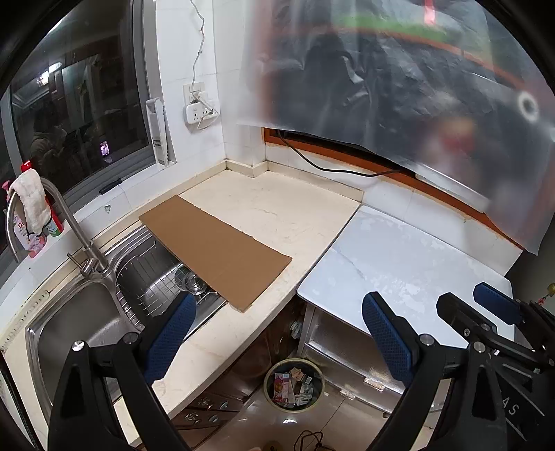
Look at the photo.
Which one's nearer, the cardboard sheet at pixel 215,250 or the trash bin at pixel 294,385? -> The nearer one is the cardboard sheet.
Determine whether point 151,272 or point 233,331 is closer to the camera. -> Point 233,331 is in front.
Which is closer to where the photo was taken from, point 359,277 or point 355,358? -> Point 359,277 is in front.
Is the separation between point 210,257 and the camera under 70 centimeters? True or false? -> True.
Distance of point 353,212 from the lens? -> I'd say 59.8 centimeters.
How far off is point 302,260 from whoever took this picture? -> I'd say 46.7 centimeters.
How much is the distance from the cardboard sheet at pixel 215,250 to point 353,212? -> About 40.1 centimeters.
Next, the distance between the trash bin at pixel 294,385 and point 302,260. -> It comes to 63.8 centimeters.
